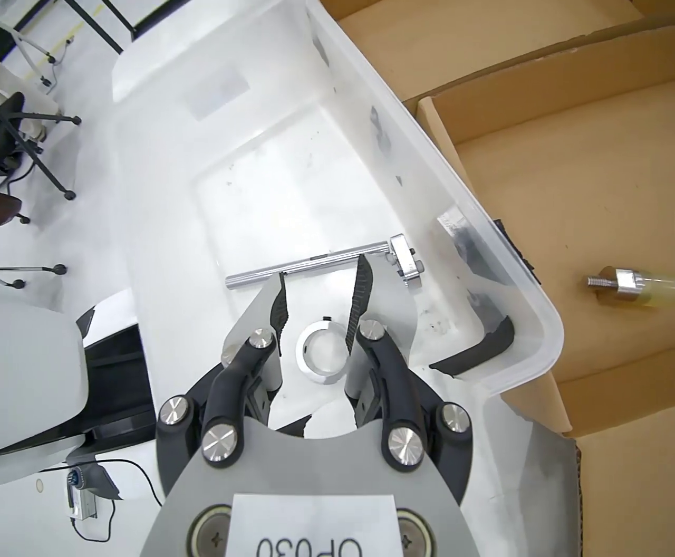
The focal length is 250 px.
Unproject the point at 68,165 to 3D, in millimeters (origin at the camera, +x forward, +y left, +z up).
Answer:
(1562, 1682, 679)

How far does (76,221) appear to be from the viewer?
1.408 m

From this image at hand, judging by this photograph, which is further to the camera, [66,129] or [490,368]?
[66,129]

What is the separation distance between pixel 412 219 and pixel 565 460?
0.211m

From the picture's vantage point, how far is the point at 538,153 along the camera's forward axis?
0.202 metres

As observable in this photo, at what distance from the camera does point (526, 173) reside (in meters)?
0.203

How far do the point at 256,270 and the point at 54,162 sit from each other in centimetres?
237.6

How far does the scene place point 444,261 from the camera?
207 millimetres

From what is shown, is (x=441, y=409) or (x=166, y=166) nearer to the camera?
(x=441, y=409)

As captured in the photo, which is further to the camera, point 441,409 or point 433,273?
point 433,273

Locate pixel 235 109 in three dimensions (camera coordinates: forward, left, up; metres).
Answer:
(0.305, 0.112, 0.195)

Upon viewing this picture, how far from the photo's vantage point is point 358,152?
24.7 cm

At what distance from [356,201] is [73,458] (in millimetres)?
1060

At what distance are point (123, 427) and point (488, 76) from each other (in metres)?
0.987

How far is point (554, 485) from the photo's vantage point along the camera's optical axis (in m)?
0.159

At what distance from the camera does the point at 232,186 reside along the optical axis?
28.3 cm

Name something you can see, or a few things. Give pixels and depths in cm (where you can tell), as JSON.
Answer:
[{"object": "clear bin", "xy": [464, 210]}, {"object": "metal rod", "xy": [310, 262], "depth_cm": 23.8}, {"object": "ring", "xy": [319, 352]}, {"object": "small threaded fitting", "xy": [628, 282]}]

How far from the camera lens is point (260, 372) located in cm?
8.0
